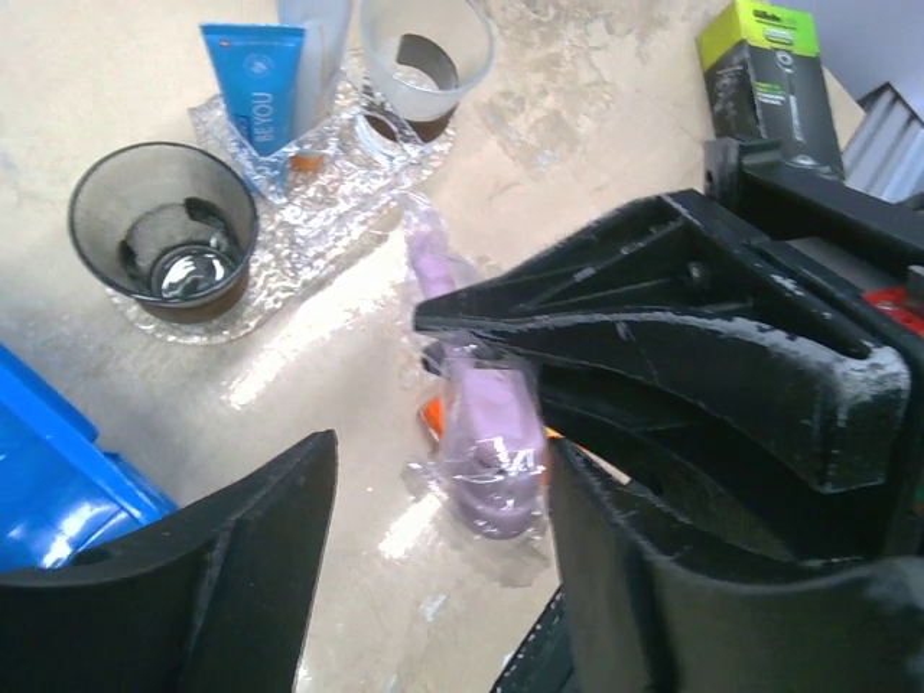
### how far forward along the tool axis is the dark cup at <162, 215> relative to the finger tips
No need to be exact. Write numbers in words.
Nineteen centimetres.

### Distance from the jaw tips to the blue bin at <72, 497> along the approach axis? No need to be exact. Write numbers in words.
Eight centimetres.

### Is the dark cup at <162, 215> left or right of the gripper, and by how much? No need to be exact. Write numbers in words.
Left: seventeen centimetres.

### What left-right shift would put the TCP in line with the blue bin? No need to be exact. Write numbers in words.
Left: twenty-three centimetres.

### Compute the lateral displacement of the toothpaste at <254, 57> from the center of the fingertips. No need to be exact. Write numbers in words.
Left: ten centimetres.

